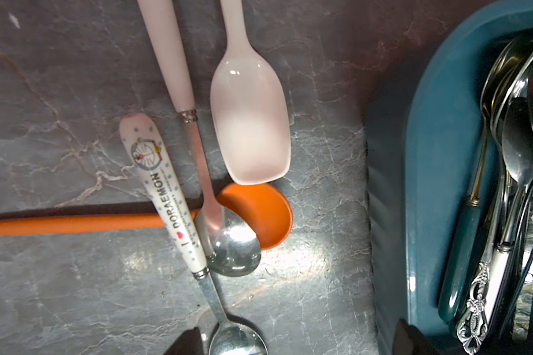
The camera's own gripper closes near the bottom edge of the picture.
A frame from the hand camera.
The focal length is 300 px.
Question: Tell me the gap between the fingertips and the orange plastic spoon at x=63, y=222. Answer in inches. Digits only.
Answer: 5.2

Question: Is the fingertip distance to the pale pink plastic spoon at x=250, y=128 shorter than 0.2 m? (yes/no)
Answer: yes

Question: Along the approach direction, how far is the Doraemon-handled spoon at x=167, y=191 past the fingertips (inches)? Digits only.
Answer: 2.3

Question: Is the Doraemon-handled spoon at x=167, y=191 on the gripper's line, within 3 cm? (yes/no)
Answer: no

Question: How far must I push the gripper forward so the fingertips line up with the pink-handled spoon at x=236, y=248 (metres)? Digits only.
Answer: 0.068

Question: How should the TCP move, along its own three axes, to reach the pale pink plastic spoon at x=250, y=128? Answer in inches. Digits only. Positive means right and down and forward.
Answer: -1.0, -1.6, 3.3

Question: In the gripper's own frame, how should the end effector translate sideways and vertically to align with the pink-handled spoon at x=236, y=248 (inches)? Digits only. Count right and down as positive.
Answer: -1.4, 0.8

